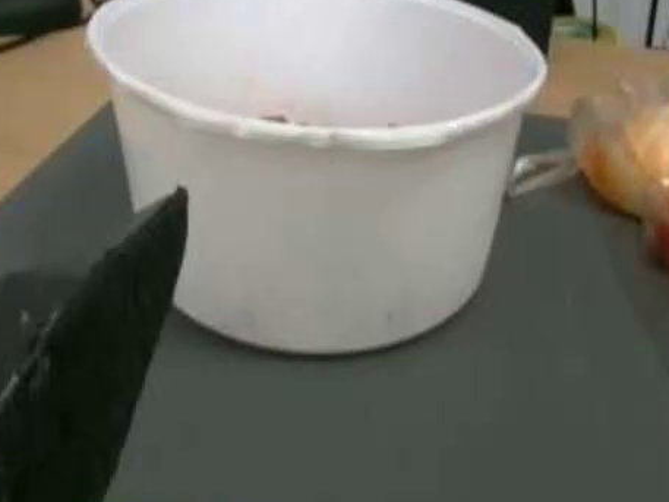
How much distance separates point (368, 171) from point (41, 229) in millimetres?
212

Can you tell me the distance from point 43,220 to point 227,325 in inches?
5.71

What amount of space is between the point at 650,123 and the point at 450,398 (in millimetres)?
228

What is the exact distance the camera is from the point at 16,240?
1.277ft

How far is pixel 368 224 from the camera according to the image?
286mm

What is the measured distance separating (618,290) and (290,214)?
0.20 m

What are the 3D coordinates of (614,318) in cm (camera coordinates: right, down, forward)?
(14.6, 2.6, 35.3)

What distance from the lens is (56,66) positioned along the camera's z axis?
1.975 ft

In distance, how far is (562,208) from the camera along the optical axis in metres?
0.45

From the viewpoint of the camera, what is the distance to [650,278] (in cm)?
38.3

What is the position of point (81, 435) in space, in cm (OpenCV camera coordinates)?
(-3.1, 1.7, 9.4)

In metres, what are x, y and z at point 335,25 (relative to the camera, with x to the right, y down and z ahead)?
(0.003, -0.111, 0.462)

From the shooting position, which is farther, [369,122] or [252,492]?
[369,122]

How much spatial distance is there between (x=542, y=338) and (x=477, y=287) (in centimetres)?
4.5

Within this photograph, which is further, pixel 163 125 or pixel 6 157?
pixel 6 157

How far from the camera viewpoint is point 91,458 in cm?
9.7

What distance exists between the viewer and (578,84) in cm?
65.8

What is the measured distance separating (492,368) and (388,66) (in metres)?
0.19

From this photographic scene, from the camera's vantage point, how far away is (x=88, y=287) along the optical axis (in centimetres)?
9.7

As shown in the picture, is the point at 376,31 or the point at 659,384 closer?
the point at 659,384

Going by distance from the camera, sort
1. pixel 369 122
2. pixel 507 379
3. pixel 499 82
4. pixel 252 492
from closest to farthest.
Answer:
pixel 252 492
pixel 507 379
pixel 499 82
pixel 369 122

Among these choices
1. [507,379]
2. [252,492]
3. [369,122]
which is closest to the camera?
[252,492]

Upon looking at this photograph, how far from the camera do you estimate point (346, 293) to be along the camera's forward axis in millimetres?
302
